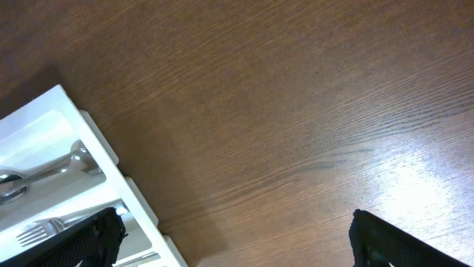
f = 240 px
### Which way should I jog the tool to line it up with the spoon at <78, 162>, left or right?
left

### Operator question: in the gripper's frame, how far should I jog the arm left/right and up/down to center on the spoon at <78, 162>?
left 9.0 in; down 4.4 in

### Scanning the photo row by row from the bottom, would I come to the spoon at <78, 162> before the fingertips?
no

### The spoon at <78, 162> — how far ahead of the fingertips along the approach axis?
8.8 in

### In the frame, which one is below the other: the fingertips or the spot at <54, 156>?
the fingertips

